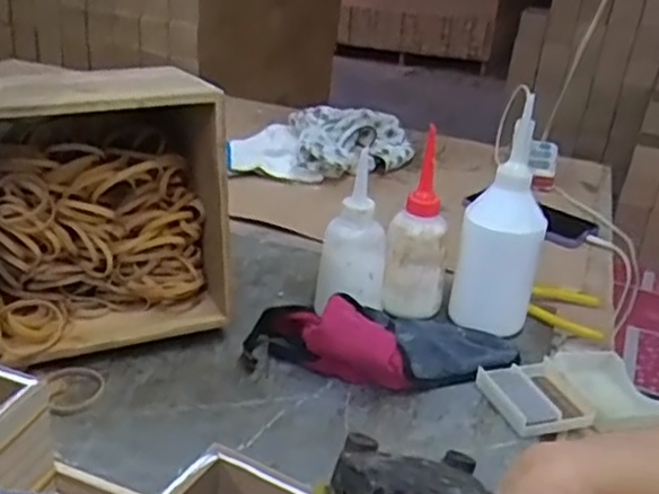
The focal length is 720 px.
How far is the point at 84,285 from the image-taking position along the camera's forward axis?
0.605 m

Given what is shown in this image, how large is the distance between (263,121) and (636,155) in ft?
3.710

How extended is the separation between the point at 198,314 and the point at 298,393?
0.389 ft

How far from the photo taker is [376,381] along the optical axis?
0.574 meters

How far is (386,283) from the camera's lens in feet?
2.165

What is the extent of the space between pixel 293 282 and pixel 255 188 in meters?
0.315

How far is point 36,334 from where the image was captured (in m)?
0.563

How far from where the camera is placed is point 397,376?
1.860 ft

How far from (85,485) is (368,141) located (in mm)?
709

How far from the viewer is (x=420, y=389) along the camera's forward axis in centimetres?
58.3

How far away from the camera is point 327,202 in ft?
3.327

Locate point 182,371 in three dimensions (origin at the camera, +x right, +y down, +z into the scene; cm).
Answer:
(-11.9, 10.1, 57.9)

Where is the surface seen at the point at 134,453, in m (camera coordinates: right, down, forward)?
(-0.135, 0.143, 0.493)

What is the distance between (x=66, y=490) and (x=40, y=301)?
0.186 metres

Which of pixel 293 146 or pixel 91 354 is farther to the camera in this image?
pixel 293 146

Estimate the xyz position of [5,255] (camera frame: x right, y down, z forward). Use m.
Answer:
(-0.258, 0.007, 0.561)

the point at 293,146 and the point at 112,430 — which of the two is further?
the point at 293,146

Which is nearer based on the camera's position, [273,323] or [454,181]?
[273,323]

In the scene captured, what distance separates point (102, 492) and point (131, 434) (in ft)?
0.206

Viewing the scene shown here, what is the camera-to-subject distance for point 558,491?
206mm

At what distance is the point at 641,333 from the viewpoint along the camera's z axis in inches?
68.71

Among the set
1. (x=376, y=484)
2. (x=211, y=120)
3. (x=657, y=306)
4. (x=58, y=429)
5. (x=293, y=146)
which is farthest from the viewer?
(x=657, y=306)

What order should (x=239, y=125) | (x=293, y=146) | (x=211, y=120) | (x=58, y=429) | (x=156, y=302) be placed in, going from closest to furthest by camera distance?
(x=58, y=429), (x=211, y=120), (x=156, y=302), (x=293, y=146), (x=239, y=125)
